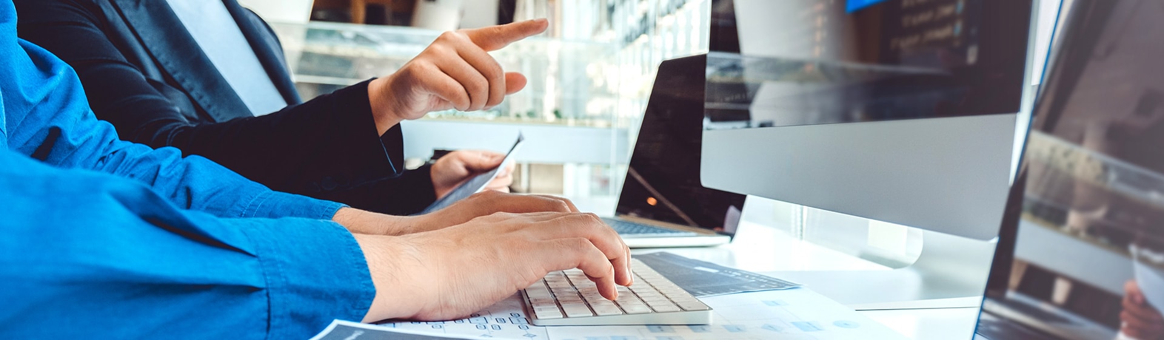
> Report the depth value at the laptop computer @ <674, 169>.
87.4 cm.
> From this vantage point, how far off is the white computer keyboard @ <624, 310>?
39.8 cm.
